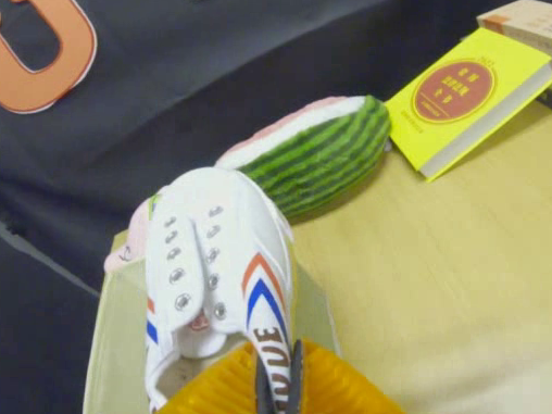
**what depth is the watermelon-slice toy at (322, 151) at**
I'd estimate 441 mm.

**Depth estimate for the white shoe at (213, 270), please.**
155 mm.

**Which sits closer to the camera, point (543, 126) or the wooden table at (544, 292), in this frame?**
The wooden table at (544, 292).

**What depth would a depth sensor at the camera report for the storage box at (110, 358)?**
That's 296 mm.

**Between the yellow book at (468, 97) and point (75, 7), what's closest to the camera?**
It's the yellow book at (468, 97).

